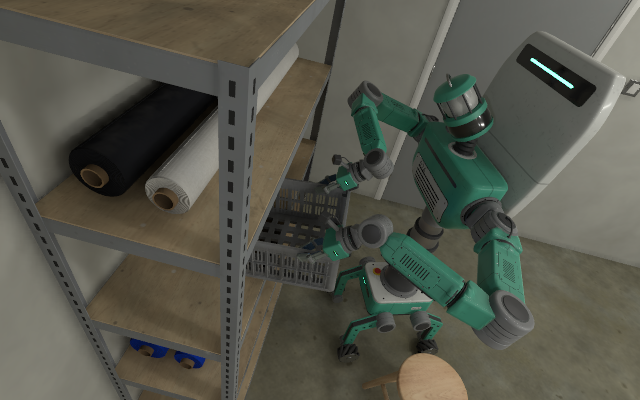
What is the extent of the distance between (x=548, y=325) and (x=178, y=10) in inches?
101.77

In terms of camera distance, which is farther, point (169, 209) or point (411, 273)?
point (411, 273)

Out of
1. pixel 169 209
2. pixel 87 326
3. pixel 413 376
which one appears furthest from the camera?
pixel 413 376

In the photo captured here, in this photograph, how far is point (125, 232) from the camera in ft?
2.16

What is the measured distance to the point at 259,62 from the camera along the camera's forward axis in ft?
1.39

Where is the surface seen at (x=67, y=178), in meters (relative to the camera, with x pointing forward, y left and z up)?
(0.732, 0.526, 0.045)

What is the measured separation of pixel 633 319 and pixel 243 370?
2.65 meters

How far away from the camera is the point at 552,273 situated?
8.385ft

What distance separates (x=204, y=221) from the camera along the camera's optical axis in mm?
713

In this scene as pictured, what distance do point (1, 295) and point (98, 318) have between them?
0.28 meters

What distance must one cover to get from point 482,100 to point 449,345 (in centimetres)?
144.8

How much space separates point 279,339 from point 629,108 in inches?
94.38

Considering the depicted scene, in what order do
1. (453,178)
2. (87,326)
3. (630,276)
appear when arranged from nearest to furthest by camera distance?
(87,326) < (453,178) < (630,276)

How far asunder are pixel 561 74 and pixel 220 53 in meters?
1.04

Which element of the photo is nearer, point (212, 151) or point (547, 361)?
point (212, 151)

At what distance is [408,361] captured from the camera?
4.862ft

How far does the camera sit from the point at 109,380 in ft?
3.81

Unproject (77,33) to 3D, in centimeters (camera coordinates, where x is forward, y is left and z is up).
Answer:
(40.7, 28.1, 19.3)

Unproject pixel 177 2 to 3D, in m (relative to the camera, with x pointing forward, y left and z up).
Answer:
(0.529, 0.215, 0.298)

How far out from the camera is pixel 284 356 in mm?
1763

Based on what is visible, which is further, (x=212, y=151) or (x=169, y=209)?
(x=212, y=151)

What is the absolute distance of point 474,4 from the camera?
6.173 ft

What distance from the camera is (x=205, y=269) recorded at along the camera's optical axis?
2.167ft
